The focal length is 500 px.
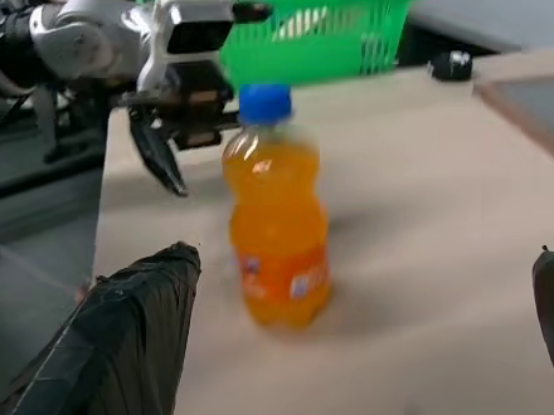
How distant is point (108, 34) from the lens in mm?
379

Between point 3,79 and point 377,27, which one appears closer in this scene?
point 3,79

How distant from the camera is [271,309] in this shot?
0.291 metres

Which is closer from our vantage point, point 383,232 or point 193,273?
point 193,273

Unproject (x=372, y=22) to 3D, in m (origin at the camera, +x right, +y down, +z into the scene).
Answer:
(0.129, -0.252, 0.672)

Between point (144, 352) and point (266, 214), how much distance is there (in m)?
0.194

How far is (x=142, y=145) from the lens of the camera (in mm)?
364

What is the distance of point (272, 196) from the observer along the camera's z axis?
262 mm

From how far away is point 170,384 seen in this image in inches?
3.27

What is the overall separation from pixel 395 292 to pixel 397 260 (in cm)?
3.3

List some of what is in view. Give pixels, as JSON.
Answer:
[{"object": "basket", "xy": [283, 11]}]

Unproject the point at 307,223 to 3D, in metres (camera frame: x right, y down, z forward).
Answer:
(0.017, 0.009, 0.269)

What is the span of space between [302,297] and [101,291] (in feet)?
0.710

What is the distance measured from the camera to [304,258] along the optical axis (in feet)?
0.901

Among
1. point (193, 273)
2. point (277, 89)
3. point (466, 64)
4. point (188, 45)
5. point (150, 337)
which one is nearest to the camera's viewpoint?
point (150, 337)

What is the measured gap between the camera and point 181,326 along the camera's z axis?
9.1cm

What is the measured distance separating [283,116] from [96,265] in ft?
0.669

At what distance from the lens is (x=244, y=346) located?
0.967ft
